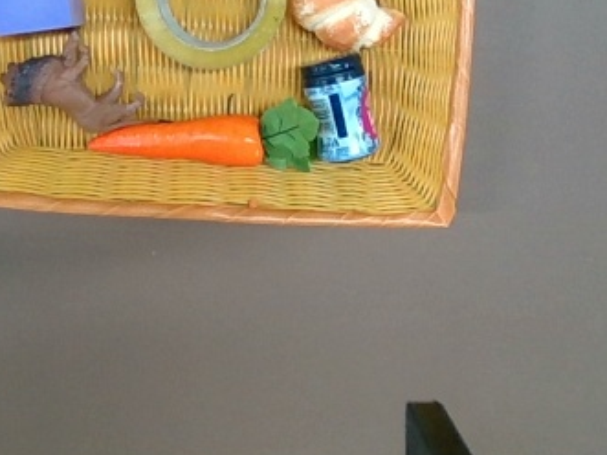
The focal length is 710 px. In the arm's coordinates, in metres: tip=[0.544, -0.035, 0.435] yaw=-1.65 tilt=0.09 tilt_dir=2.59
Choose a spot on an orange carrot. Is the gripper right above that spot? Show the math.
Orange carrot: pixel (228, 140)
Where the gripper would land: (249, 131)
Gap right in the picture ≈ -0.016 m
Gap up in the picture ≈ -0.007 m
Picture right, in the arm's axes = (cos(yaw), sin(yaw)) = (cos(-1.65), sin(-1.65)) = (-0.079, -0.997)
Picture up, in the arm's axes = (-sin(yaw), cos(yaw)) = (0.997, -0.079)
Move = gap right × picture right + gap up × picture up = -0.016 × (-0.079, -0.997) + (-0.007) × (0.997, -0.079) = (-0.006, 0.017) m
Target = tip + move = (0.544, -0.035) + (-0.006, 0.017) = (0.538, -0.018) m
Distance to move = √((-0.006)² + 0.017²) = 0.018 m
Lined up (within 0.02 m)? 0.018 < 0.02, so yes
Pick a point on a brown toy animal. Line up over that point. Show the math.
Brown toy animal: pixel (44, 79)
Where the gripper would land: (249, 131)
Gap right in the picture ≈ -0.159 m
Gap up in the picture ≈ 0.042 m
Picture right, in the arm's axes = (cos(yaw), sin(yaw)) = (cos(-1.65), sin(-1.65)) = (-0.079, -0.997)
Picture up, in the arm's axes = (-sin(yaw), cos(yaw)) = (0.997, -0.079)
Move = gap right × picture right + gap up × picture up = -0.159 × (-0.079, -0.997) + 0.042 × (0.997, -0.079) = (0.054, 0.155) m
Target = tip + move = (0.544, -0.035) + (0.054, 0.155) = (0.598, 0.120) m
Distance to move = √(0.054² + 0.155²) = 0.164 m
Lined up before the move (within 0.02 m)? 0.164 ≥ 0.02, so no
